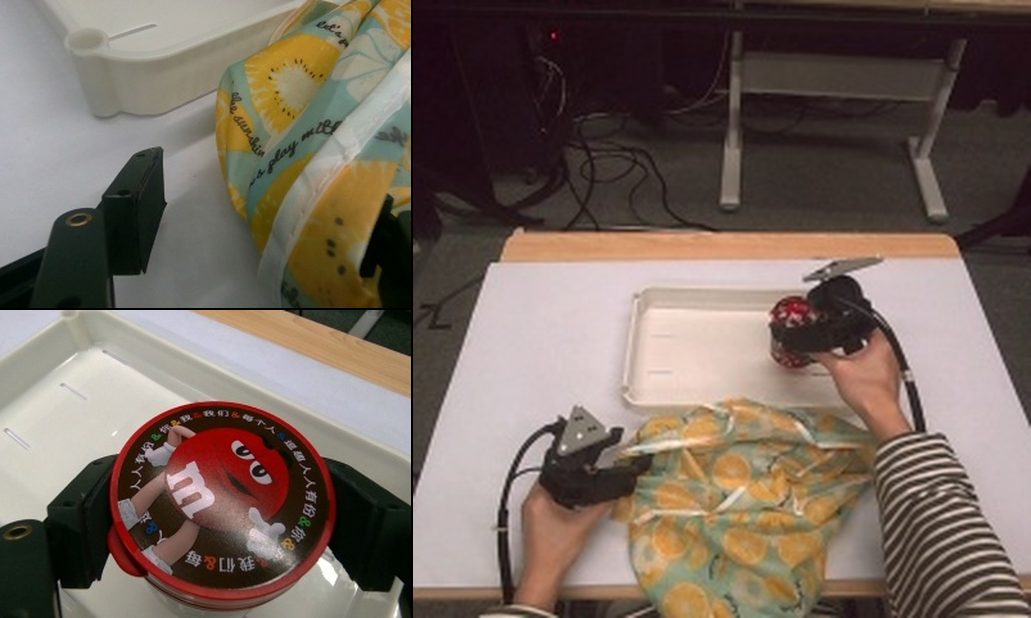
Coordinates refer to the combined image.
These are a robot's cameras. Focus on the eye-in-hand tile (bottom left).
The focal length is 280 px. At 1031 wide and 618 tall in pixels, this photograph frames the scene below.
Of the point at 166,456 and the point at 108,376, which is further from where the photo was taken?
the point at 108,376

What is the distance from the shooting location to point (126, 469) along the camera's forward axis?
0.275 ft

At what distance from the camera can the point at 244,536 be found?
0.075m

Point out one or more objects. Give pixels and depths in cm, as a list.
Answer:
- round tub [221,517]: 7.8 cm

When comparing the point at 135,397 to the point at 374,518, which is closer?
the point at 374,518

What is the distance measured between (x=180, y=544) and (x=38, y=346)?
25.0cm

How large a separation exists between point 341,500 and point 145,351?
220mm

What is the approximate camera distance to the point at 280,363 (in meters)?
0.272

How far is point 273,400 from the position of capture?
0.204 meters

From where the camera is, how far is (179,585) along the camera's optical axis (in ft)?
0.221

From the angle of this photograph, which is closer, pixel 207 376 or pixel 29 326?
pixel 207 376

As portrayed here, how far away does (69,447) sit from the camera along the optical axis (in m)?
0.221

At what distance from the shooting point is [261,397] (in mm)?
209

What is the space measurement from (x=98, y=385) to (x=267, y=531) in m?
0.229

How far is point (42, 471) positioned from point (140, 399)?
100 mm

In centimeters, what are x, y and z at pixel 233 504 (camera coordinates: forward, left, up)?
(8.0, -0.8, -1.1)

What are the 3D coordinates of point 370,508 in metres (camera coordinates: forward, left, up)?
(0.073, -0.042, -0.011)

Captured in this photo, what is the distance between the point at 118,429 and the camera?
22.9 cm
